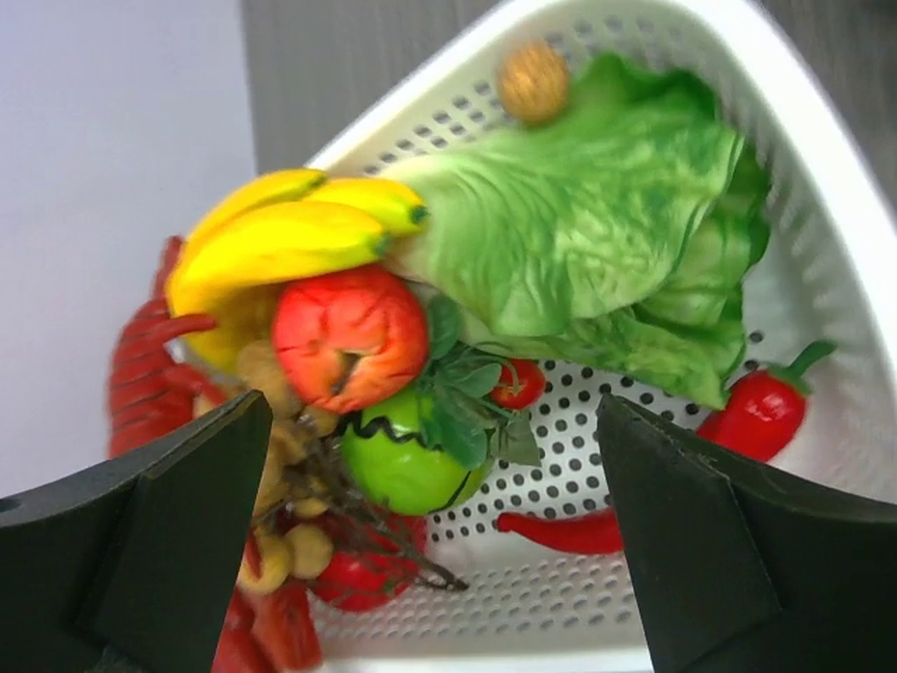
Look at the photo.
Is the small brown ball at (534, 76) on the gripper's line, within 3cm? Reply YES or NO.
NO
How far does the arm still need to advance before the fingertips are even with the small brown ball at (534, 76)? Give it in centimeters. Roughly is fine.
13cm
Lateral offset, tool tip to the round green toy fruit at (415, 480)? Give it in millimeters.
12mm to the left
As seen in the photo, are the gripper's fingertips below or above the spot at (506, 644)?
above
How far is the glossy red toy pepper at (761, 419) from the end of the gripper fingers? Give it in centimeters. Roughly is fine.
14cm
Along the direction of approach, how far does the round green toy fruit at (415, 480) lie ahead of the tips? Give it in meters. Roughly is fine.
0.03m
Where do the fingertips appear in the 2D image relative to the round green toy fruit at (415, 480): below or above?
above
